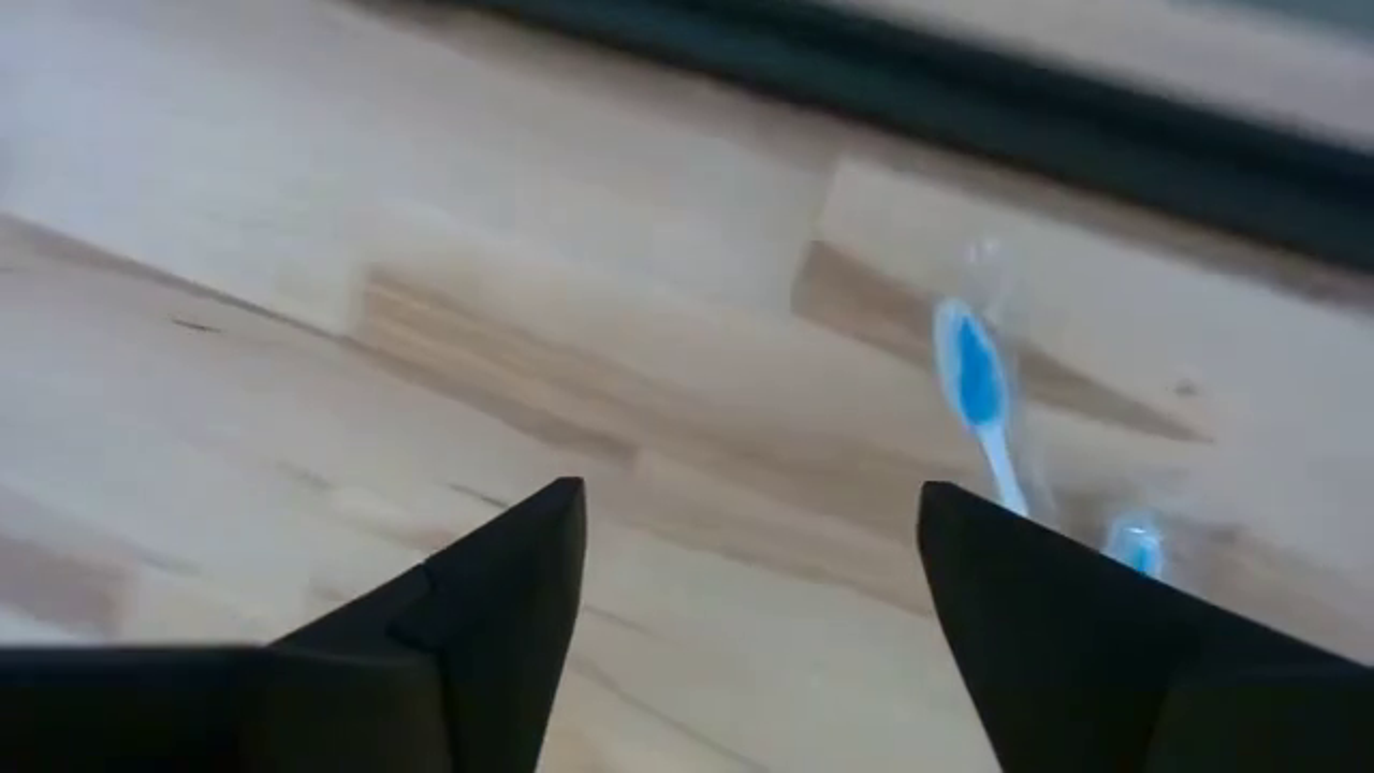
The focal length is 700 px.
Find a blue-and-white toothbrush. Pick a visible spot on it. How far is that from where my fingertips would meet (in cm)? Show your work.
Where the fingertips would meet: at (755, 506), depth ≈ 10.9 cm
Blue-and-white toothbrush: at (975, 385), depth ≈ 17.4 cm
Ahead = object depth - fingertip depth = 17.4 - 10.9 = 6.5 cm
Right of the fingertips ≈ 6.2 cm
Down from the fingertips ≈ -1.9 cm
Distance = √(ahead² + right² + down²) = √(6.5² + 6.2² + (-1.9)²) = 9.2 cm
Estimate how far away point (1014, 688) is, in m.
0.079
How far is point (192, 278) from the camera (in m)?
0.210
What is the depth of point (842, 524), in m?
0.187
